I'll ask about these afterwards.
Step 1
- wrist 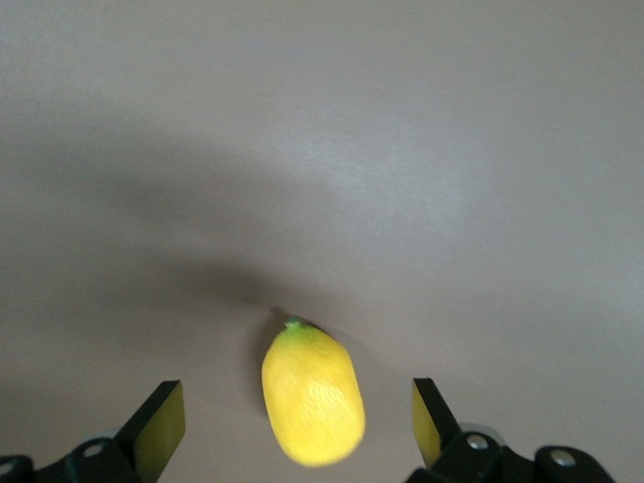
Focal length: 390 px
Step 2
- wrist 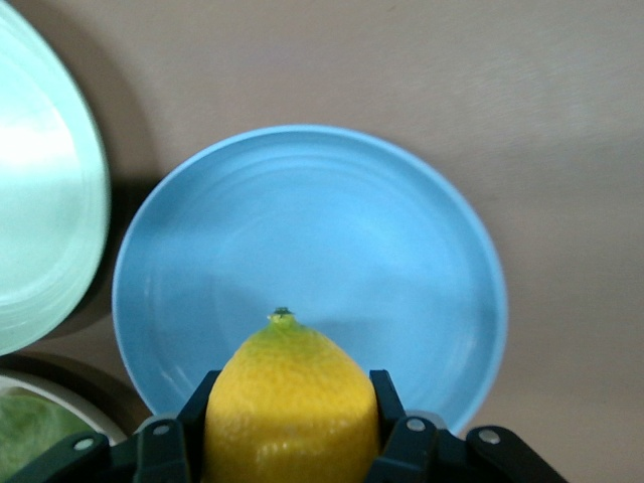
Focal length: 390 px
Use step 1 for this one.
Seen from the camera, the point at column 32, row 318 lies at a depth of 25 centimetres.
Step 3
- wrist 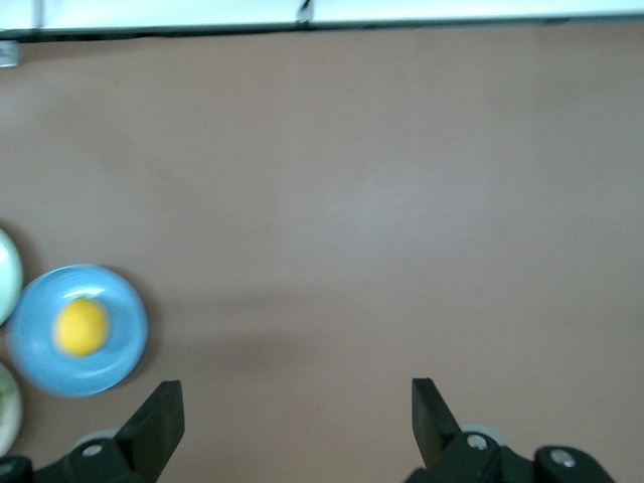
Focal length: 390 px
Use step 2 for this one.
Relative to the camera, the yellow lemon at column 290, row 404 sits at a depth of 11 centimetres.
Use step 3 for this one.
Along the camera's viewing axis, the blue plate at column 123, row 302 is 61 centimetres out.
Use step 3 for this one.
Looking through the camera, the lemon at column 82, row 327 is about 55 centimetres away.
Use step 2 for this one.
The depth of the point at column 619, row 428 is 23 centimetres.
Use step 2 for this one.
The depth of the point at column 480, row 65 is 19 centimetres.
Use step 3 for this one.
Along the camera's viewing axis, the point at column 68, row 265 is 62 centimetres out.
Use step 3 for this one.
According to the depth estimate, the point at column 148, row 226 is 62 centimetres from the camera.
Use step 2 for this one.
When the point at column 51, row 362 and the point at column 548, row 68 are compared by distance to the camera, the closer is the point at column 548, row 68.
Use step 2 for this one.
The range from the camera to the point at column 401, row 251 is 20 centimetres.
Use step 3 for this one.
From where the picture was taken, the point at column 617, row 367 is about 61 centimetres away.
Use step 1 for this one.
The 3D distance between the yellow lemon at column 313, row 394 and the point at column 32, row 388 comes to 19 centimetres.
